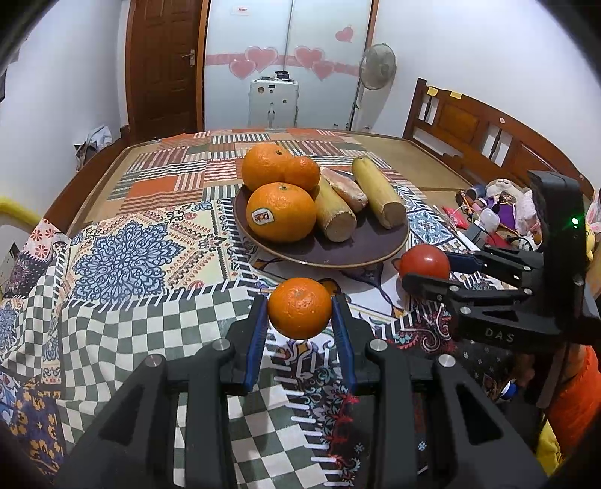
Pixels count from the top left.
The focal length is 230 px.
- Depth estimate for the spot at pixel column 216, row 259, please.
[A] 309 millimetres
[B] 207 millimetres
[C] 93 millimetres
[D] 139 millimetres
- B
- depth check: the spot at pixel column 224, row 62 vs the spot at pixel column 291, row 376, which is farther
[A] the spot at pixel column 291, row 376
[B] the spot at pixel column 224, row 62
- B
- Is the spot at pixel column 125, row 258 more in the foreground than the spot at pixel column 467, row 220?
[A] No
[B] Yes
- B
